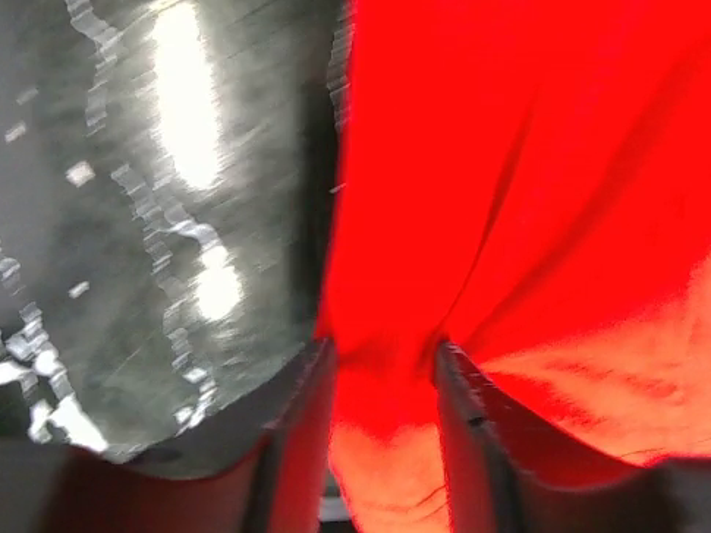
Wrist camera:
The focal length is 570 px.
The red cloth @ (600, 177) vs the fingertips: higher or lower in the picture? Higher.
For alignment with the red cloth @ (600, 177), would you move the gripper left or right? Right.
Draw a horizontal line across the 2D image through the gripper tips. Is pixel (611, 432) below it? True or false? True.
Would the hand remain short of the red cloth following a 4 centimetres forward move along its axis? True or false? False.
